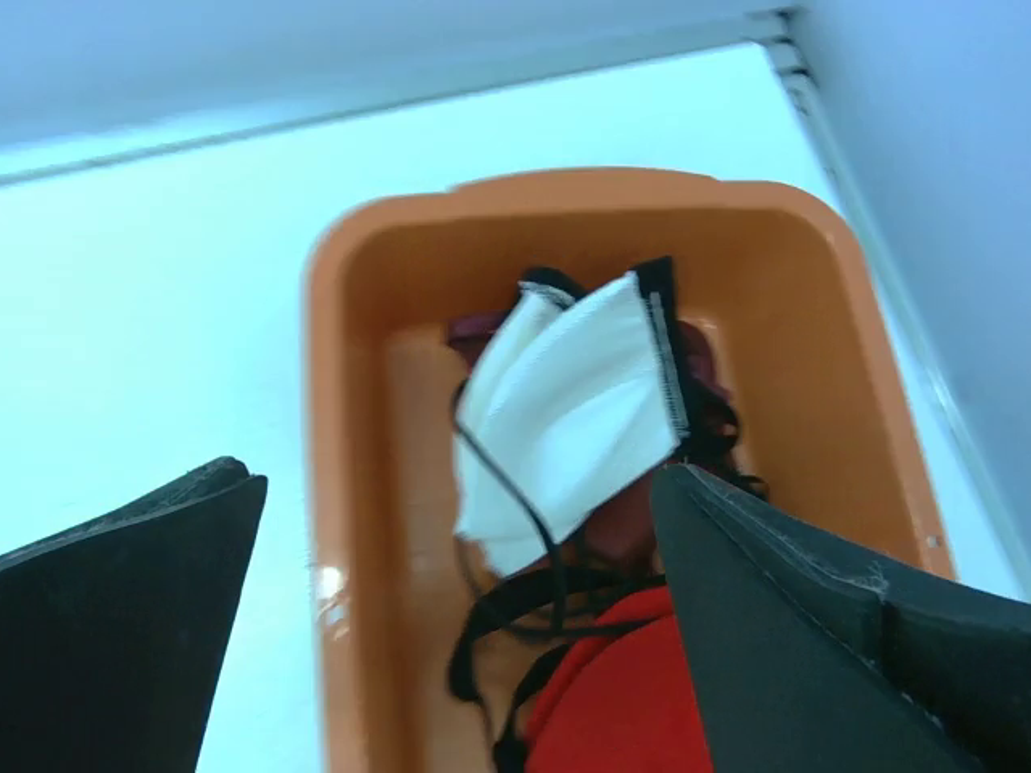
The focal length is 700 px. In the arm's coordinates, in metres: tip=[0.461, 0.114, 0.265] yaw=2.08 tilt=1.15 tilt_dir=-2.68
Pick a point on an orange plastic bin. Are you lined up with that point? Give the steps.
Orange plastic bin: pixel (422, 258)
Going straight down, the gripper lands at: (412, 540)
Error right in the image ≈ 0.000 m
Error up in the image ≈ 0.138 m
Image right, in the arm's axes = (cos(yaw), sin(yaw)) = (cos(2.08), sin(2.08)) = (-0.487, 0.873)
Image up, in the arm's axes = (-sin(yaw), cos(yaw)) = (-0.873, -0.487)
Move = error right × image right + error up × image up = 0.000 × (-0.487, 0.873) + 0.138 × (-0.873, -0.487) = (-0.120, -0.067) m
Goal = tip + move = (0.461, 0.114) + (-0.120, -0.067) = (0.341, 0.047) m
Length of the move = √((-0.120)² + (-0.067)²) = 0.137 m
Lined up (within 0.02 m)? 0.137 ≥ 0.02, so no
